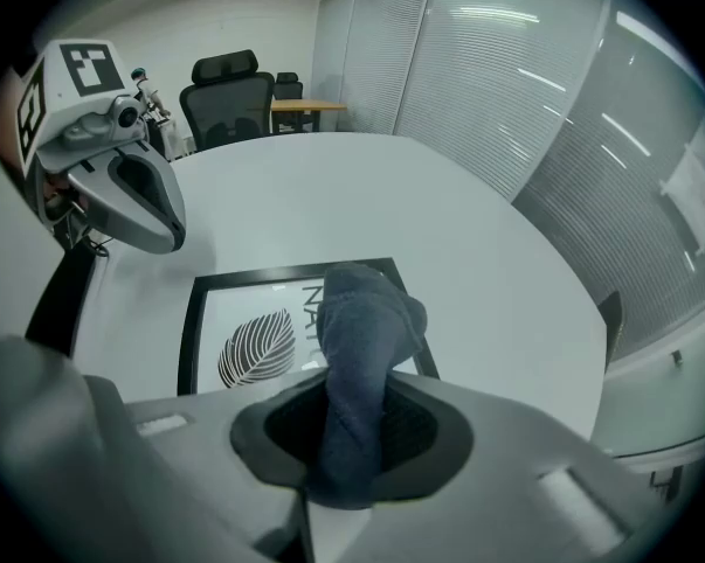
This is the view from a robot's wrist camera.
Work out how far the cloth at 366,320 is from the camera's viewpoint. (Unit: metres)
Around 0.091 metres
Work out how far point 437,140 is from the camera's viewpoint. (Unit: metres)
Around 0.983 metres
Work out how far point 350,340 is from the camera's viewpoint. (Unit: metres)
Around 0.088 metres
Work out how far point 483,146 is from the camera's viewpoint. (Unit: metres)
Around 0.751 metres
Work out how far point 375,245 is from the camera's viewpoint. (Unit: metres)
Around 0.212 metres
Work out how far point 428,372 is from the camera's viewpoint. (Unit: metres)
Around 0.133 metres
